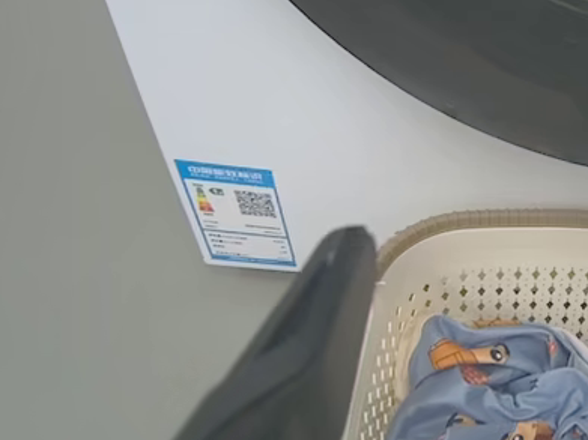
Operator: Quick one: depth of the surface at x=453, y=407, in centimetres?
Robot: 44.3 centimetres.
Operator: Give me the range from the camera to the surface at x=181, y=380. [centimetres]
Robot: 57.7 centimetres.
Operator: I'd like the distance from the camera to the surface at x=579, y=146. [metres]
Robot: 0.394 metres.
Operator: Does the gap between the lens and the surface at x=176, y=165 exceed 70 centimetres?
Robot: No.
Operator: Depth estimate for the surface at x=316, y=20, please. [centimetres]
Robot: 38.4 centimetres.
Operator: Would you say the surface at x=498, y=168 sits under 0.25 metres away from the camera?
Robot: No.
